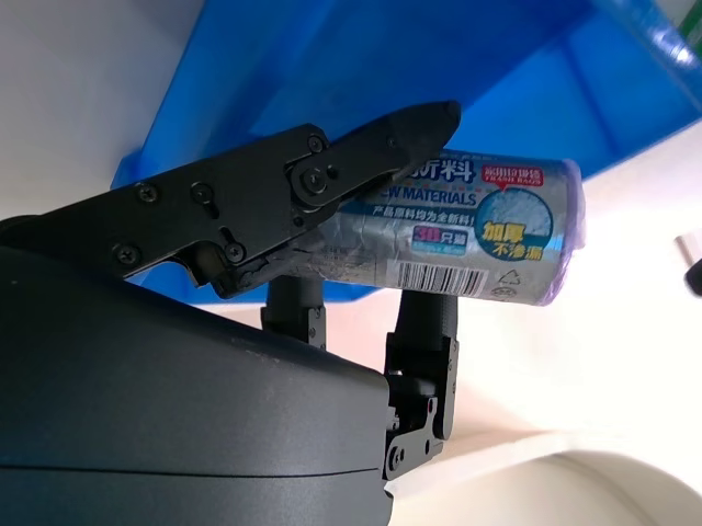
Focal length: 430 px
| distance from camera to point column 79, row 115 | 191 mm. |
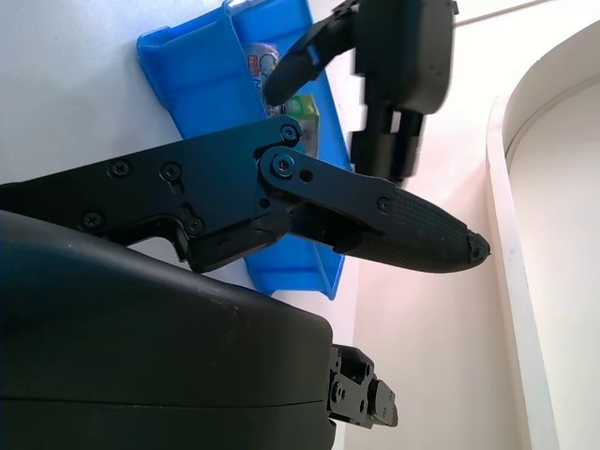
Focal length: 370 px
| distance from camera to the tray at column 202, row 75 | 215 mm. |
